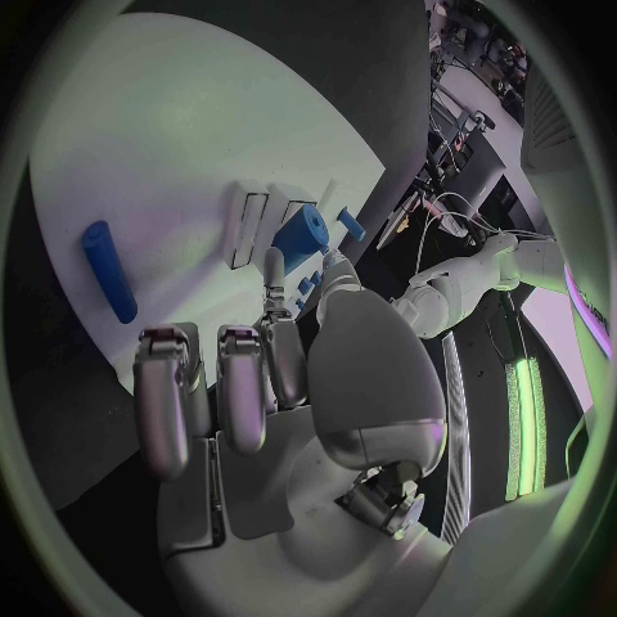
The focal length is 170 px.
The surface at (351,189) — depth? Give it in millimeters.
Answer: Somewhere near 213 mm.
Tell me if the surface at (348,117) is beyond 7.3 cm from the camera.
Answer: Yes.
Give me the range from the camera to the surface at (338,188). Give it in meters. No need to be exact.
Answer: Looks like 0.19 m.
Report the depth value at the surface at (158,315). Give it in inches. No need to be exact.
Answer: 4 in.
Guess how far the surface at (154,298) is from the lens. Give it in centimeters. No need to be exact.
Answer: It's 10 cm away.
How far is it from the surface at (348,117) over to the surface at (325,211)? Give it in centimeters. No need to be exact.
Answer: Approximately 9 cm.
